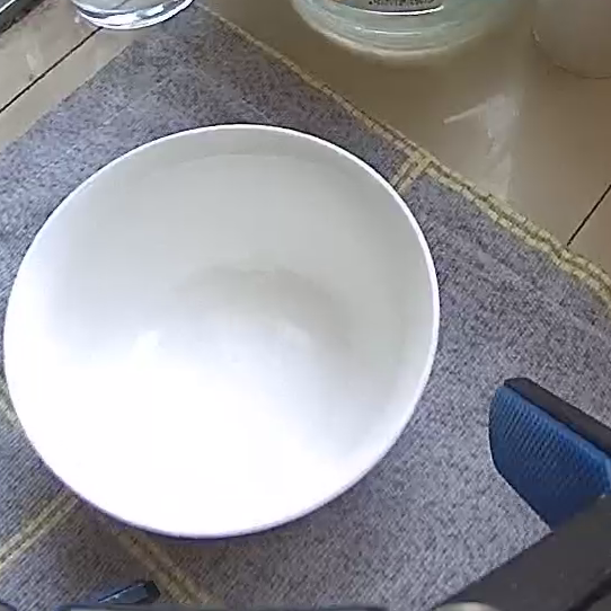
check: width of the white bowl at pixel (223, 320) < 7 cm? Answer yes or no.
No.

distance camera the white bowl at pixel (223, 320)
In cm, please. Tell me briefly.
The depth is 25.5 cm.

